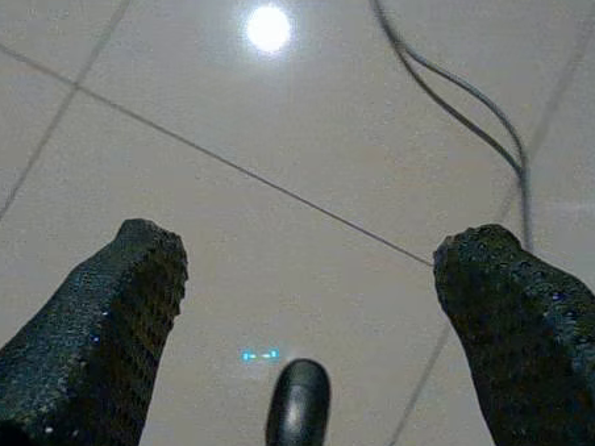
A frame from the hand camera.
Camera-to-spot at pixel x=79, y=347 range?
approximately 2.5 inches
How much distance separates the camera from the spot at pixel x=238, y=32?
approximately 28.0 inches
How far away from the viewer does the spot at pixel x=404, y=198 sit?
approximately 26.9 inches
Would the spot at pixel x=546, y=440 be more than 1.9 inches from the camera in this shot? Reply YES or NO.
YES
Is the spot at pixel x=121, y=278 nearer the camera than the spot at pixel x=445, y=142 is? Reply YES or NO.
YES
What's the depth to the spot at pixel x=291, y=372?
approximately 25.5 inches
